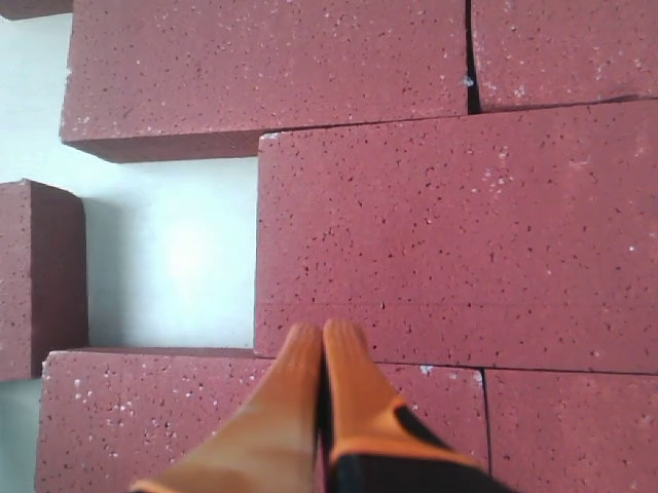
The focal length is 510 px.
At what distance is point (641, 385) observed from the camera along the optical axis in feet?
0.69

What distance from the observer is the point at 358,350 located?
0.329 ft

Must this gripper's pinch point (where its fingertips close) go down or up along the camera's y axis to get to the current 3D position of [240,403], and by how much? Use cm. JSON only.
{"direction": "down", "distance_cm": 5.7}

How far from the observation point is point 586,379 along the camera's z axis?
217 mm

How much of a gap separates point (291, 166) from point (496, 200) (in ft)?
0.34

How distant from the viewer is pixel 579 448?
0.21 m

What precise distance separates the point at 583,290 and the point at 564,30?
122 mm

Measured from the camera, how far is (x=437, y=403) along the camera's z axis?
230mm

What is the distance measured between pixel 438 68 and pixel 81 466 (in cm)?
28.0

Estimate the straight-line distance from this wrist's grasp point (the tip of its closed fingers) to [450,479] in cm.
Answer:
6.1

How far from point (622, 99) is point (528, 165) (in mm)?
50

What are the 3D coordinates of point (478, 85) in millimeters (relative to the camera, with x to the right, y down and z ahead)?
(74, -68, 249)

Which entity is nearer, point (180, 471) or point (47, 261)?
point (180, 471)

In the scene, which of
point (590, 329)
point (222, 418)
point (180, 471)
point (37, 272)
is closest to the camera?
point (180, 471)

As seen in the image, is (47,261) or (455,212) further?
(47,261)

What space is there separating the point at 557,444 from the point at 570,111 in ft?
0.48

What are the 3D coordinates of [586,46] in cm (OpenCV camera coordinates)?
(12.1, -8.3, 23.8)

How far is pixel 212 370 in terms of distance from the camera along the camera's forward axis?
0.856ft

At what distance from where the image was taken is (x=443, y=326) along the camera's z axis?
23.6 cm

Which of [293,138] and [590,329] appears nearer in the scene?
[590,329]

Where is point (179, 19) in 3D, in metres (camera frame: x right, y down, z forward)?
(-0.087, -0.121, 0.300)

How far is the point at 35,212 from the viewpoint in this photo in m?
0.31

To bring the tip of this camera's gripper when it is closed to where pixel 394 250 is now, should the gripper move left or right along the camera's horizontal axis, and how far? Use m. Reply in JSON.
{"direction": "right", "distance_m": 0.033}

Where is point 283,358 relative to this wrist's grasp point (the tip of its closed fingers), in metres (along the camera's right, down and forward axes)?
(-0.008, -0.006, -0.024)

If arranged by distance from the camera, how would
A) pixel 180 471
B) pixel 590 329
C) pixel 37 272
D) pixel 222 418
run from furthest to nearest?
pixel 37 272 → pixel 222 418 → pixel 590 329 → pixel 180 471

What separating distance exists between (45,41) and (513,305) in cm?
38.1

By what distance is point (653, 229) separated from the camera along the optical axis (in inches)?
8.64
